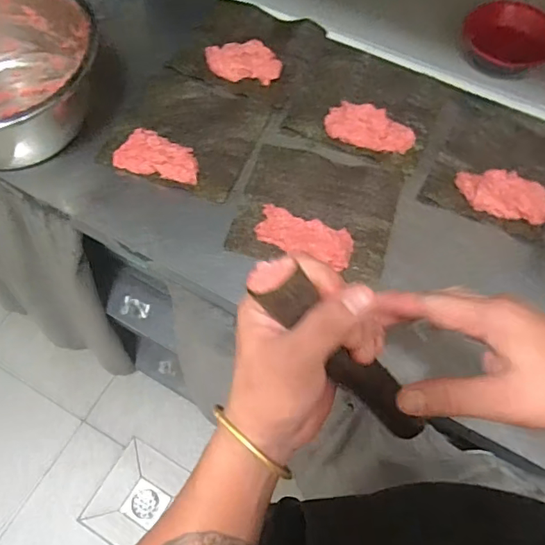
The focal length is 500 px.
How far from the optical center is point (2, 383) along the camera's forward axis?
133.9cm

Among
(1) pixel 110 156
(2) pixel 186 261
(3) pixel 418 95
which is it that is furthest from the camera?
(3) pixel 418 95

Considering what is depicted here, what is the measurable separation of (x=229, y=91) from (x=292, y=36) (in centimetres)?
15.0

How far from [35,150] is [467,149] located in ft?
1.979

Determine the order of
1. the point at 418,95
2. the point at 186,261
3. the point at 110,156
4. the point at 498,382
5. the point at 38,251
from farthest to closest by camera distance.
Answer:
the point at 38,251 > the point at 418,95 > the point at 110,156 > the point at 186,261 > the point at 498,382

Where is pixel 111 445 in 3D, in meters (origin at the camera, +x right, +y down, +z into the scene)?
(-0.430, 0.463, 1.258)

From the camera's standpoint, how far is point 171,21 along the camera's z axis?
864 mm

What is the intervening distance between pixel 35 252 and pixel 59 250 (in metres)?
0.132

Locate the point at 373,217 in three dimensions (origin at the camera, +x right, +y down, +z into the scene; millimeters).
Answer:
(129, -69, 672)

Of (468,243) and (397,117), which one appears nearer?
(468,243)

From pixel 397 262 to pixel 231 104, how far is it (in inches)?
13.35

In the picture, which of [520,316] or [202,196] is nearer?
[520,316]

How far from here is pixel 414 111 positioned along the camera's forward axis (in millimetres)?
771

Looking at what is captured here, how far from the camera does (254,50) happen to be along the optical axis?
785mm

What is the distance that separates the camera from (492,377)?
0.318 m

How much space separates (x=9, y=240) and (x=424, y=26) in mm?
851

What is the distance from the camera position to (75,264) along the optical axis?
2.607ft

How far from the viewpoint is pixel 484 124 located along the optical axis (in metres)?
0.765

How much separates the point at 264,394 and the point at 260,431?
1.11 inches

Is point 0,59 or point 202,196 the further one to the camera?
point 0,59

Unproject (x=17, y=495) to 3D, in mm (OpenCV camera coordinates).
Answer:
(-661, 577, 1182)

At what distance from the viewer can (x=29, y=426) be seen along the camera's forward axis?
1278 mm

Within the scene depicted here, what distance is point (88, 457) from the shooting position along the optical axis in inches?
48.71
